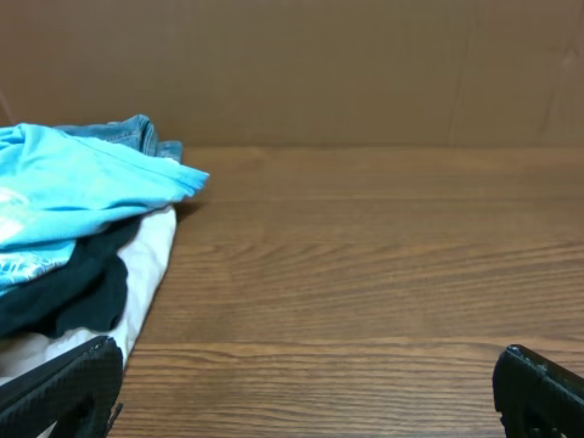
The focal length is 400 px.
Input: quick check: the spot at pixel (514, 307) or the brown cardboard wall located at (347, 73) closer to cam?
Output: spot at pixel (514, 307)
Input: quick check: the spot at pixel (150, 59) or the spot at pixel (337, 281) closer to cam?
Output: spot at pixel (337, 281)
Input: quick check: the spot at pixel (163, 56) or the spot at pixel (303, 378) closer to cam?
Output: spot at pixel (303, 378)
Input: How far off is the brown cardboard wall located at (347, 73) from the spot at pixel (315, 105)? Use inches.
Output: 2.5
Input: Depth reading at the spot at pixel (315, 105)? Use inches.
Output: 22.7
Input: The spot at pixel (232, 108) — depth? Use inches.
Output: 23.0
